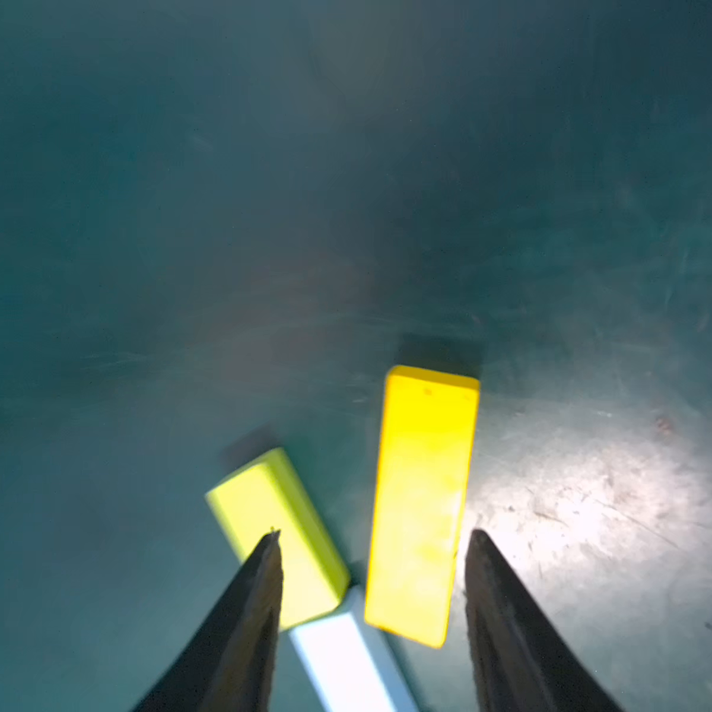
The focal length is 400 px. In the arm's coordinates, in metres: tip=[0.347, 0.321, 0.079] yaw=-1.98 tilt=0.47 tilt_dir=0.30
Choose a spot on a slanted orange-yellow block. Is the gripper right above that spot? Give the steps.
Slanted orange-yellow block: pixel (422, 494)
Where the gripper would land: (406, 486)
Error right in the picture ≈ 0.005 m
Error up in the picture ≈ -0.002 m
Picture right, in the arm's axes = (cos(yaw), sin(yaw)) = (cos(-1.98), sin(-1.98)) = (-0.398, -0.917)
Picture up, in the arm's axes = (-sin(yaw), cos(yaw)) = (0.917, -0.398)
Move = error right · picture right + error up · picture up = 0.005 · (-0.398, -0.917) + (-0.002) · (0.917, -0.398) = (-0.004, -0.004) m
Target = tip + move = (0.347, 0.321) + (-0.004, -0.004) = (0.343, 0.317) m
Length of the move = √((-0.004)² + (-0.004)²) = 0.006 m
Lined up (within 0.02 m)? 0.006 < 0.02, so yes
